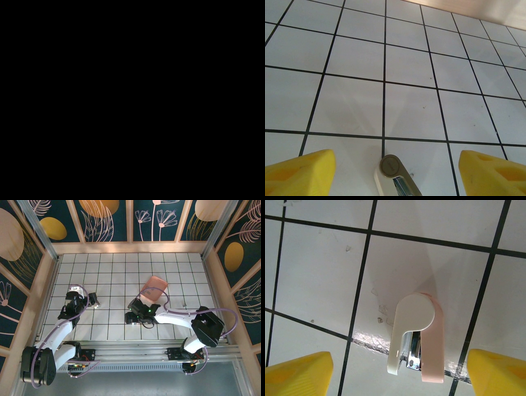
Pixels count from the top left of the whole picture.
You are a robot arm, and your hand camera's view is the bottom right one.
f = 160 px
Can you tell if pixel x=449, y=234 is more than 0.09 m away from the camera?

yes

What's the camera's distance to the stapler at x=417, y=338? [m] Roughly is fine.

0.12 m

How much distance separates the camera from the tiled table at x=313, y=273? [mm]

160 mm

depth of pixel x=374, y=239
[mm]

139 mm

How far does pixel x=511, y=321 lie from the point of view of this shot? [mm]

115 mm

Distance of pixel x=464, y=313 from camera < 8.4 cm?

no

